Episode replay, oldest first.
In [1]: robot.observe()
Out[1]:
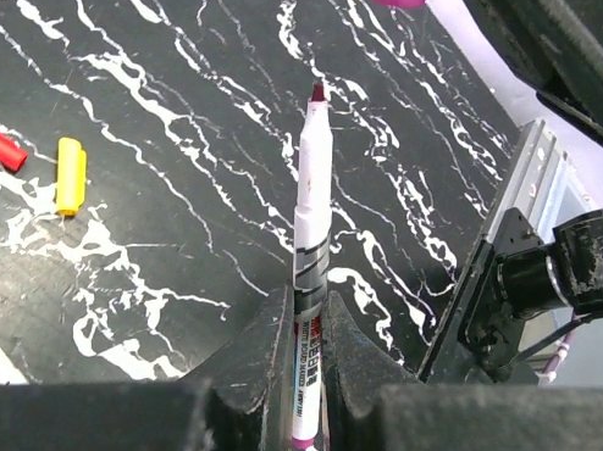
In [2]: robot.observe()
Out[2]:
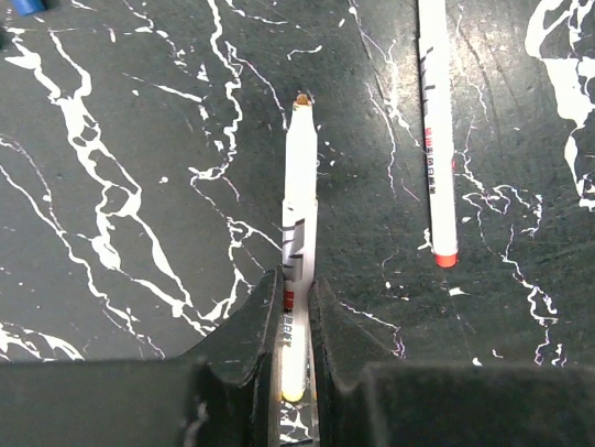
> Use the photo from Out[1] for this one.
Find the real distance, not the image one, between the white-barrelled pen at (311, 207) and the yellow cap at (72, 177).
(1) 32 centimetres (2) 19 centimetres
2
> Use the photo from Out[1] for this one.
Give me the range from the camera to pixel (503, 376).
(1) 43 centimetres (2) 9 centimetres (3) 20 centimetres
1
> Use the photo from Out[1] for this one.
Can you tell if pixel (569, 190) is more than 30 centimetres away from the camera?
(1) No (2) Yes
2
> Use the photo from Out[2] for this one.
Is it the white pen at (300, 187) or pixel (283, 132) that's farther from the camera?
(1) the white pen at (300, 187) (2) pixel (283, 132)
2
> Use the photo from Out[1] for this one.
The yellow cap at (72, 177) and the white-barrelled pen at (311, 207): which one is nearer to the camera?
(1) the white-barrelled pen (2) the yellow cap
1
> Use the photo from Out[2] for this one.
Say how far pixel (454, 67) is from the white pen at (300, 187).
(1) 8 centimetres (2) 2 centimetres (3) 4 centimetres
1
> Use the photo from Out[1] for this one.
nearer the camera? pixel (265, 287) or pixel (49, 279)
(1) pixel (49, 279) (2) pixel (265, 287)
1
